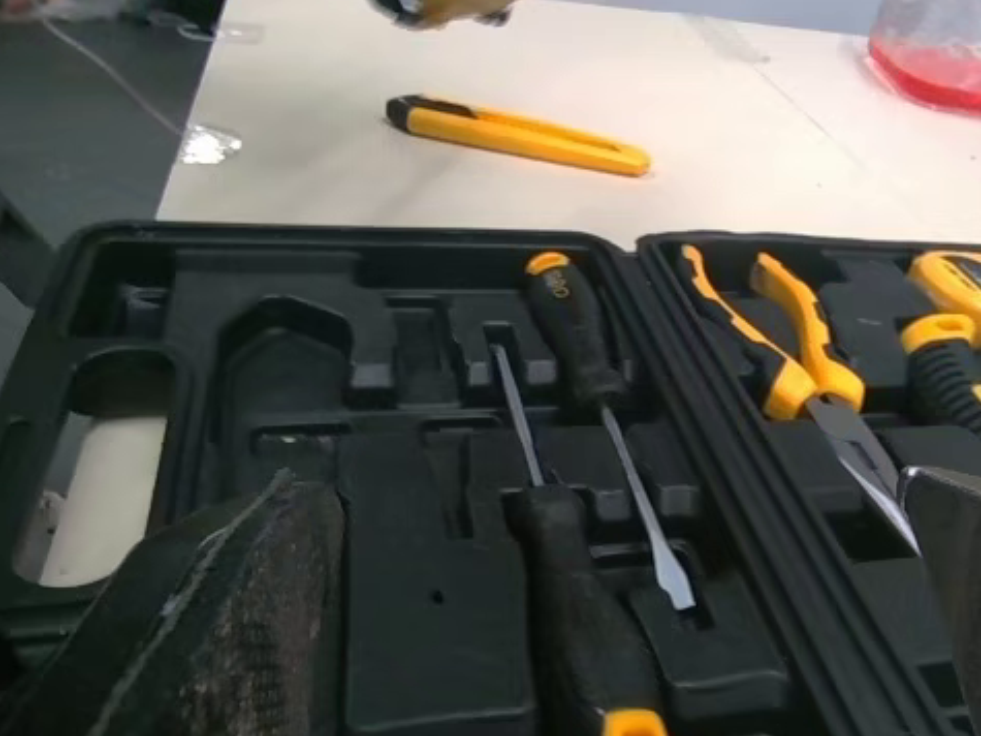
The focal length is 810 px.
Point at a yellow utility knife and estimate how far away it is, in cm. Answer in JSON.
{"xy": [513, 135], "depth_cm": 43.5}
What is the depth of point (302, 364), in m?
0.261
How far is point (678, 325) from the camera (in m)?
0.281
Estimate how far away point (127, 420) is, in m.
0.236
